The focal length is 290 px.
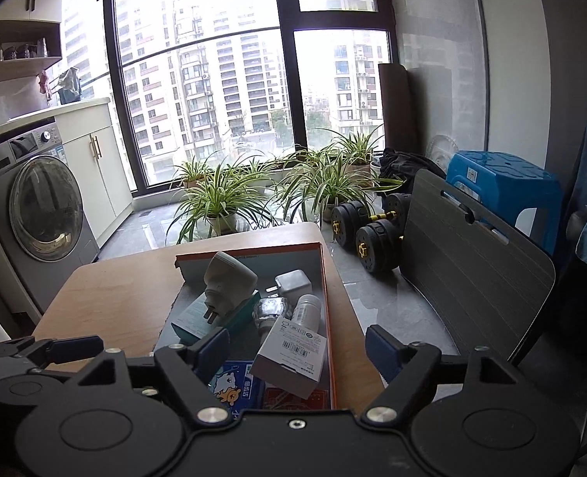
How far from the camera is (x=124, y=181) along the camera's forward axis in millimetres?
1776

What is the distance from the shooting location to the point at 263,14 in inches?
57.22

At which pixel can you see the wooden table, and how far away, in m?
(113, 296), 0.435 m

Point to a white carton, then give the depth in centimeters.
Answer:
(291,352), 23.7 centimeters

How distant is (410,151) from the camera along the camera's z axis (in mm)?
1587

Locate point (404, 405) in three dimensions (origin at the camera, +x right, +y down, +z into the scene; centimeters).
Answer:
(2.6, 3.8, 5.6)

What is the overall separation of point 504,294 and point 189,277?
616 millimetres

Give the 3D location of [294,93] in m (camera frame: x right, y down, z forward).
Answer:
(0.005, -0.937, 1.711)

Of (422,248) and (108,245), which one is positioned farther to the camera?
(108,245)

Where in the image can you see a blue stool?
[505,183]

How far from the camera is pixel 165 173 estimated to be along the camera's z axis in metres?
1.915

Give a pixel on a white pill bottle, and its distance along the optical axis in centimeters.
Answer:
(307, 310), 31.4 centimeters

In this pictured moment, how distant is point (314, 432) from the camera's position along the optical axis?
0.160ft

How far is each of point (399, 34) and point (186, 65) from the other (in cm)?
140.2

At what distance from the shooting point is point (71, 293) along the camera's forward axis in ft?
1.507

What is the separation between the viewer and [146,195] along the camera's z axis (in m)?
1.906

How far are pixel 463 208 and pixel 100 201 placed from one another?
179.1 centimetres

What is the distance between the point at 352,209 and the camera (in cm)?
109.3

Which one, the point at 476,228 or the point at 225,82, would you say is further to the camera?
the point at 225,82

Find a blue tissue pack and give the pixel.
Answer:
(233, 385)

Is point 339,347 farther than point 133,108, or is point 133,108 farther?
point 133,108

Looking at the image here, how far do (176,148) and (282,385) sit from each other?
1956 mm

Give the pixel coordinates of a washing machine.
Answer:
[39, 214]
